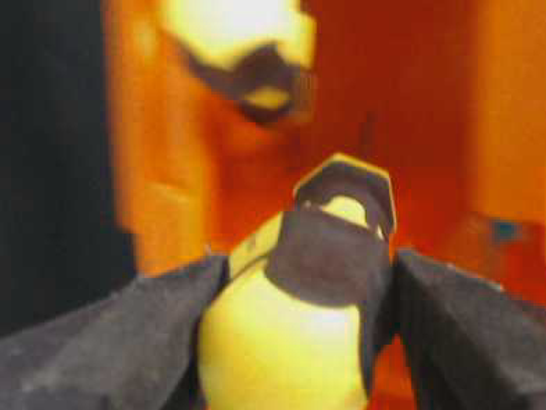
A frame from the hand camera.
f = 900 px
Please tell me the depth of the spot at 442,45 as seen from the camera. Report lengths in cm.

33.6 centimeters.

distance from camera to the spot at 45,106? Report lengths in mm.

406 millimeters.

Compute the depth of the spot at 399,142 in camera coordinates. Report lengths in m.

0.351 meters.

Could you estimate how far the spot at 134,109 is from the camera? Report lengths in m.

0.218 meters.

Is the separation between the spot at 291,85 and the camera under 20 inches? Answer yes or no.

Yes.

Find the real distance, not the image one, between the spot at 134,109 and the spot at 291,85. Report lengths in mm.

39 millimeters.

